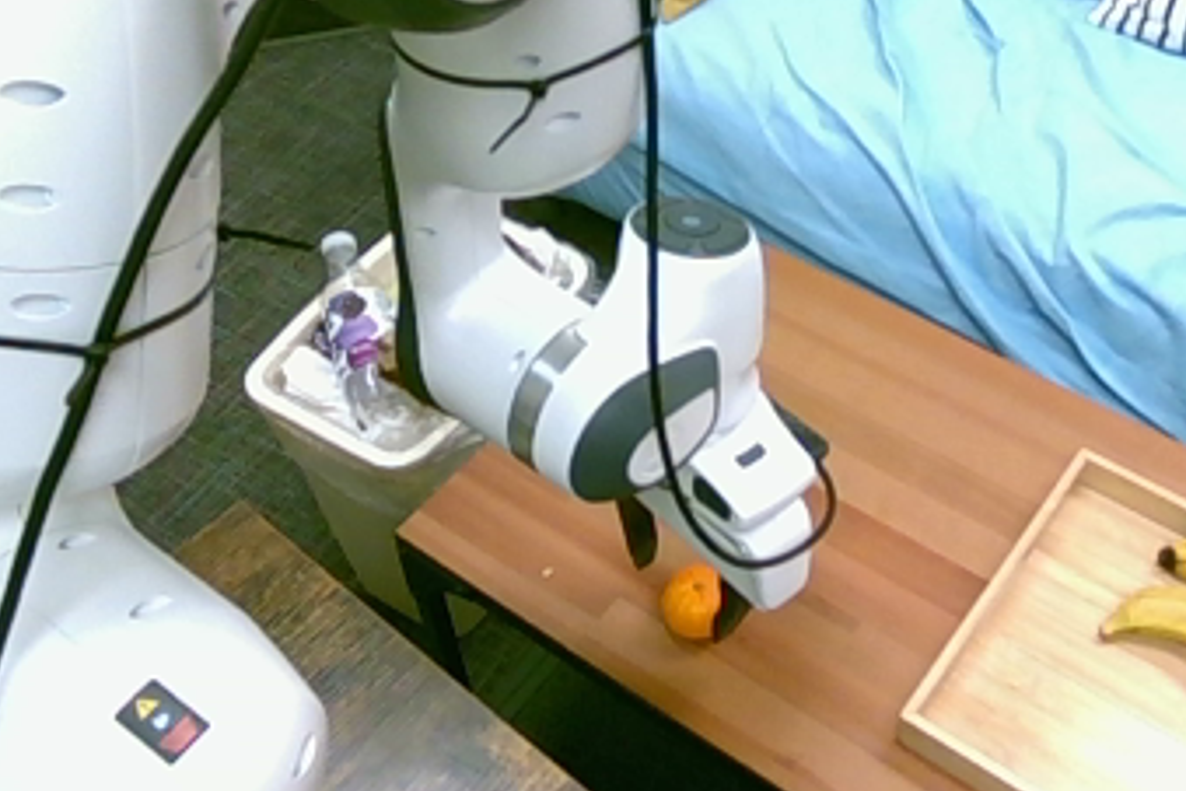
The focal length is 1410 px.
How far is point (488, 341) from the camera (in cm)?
78.1
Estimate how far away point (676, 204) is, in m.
0.811
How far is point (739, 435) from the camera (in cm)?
87.0
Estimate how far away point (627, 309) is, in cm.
77.0
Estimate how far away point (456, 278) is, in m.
0.761
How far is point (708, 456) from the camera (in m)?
0.860
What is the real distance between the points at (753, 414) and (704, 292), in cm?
12.9
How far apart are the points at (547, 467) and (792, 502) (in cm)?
17.8
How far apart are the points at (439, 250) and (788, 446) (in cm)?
26.4
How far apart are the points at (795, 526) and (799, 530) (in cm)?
0.5
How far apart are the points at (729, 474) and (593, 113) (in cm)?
33.5
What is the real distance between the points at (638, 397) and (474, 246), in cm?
11.9
